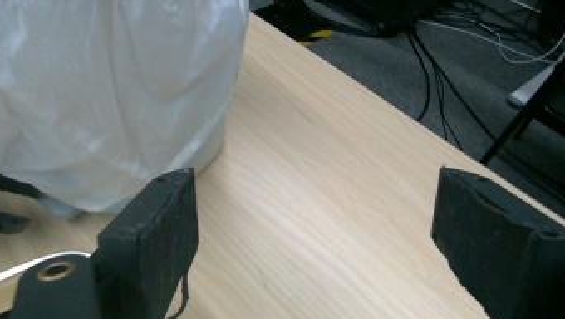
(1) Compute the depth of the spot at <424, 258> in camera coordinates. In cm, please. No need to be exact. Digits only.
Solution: 37
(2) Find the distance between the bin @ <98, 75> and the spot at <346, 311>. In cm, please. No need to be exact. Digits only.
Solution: 28
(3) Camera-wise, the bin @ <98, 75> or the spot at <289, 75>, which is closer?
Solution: bin @ <98, 75>
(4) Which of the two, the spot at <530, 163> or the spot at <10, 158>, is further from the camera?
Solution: spot at <530, 163>
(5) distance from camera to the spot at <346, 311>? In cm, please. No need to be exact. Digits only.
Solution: 33
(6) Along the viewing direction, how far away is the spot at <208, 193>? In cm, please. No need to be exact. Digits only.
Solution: 40
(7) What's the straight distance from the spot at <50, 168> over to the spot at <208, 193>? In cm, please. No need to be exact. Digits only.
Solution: 16
